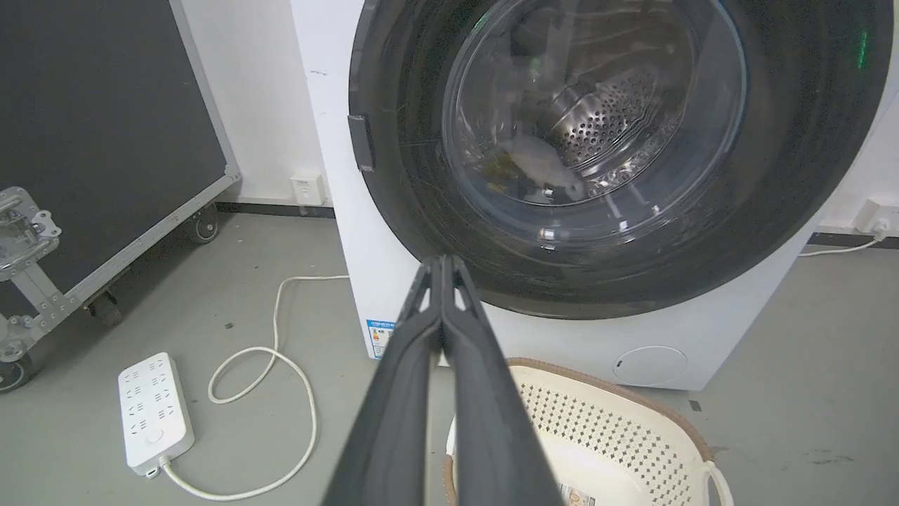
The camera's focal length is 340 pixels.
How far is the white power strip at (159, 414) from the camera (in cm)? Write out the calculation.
Physical size: about 11.1 cm
Edge pixels: (123, 424), (186, 407)
Size in the image = sqrt((186 - 123)^2 + (424 - 407)^2) = 65 px
Depth = focal length * physical size / size in the image = 340 * 11.1 / 65 = 58.1 cm
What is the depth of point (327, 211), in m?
1.193
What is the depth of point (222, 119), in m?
1.052
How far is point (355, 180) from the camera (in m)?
0.443
